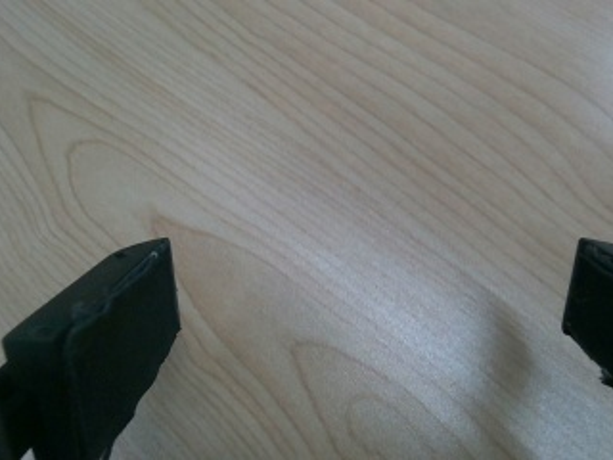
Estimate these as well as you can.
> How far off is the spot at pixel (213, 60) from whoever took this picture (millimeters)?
157
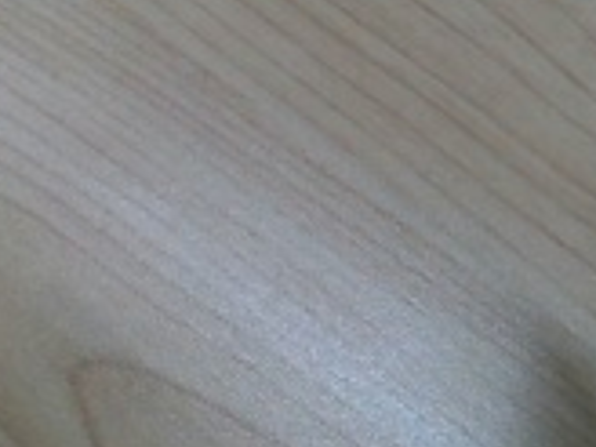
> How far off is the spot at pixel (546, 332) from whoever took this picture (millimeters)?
117
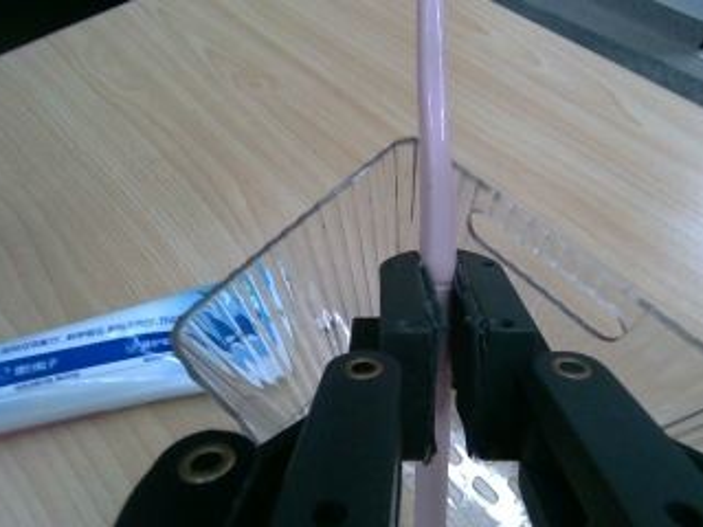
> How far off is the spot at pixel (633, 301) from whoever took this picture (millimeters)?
111
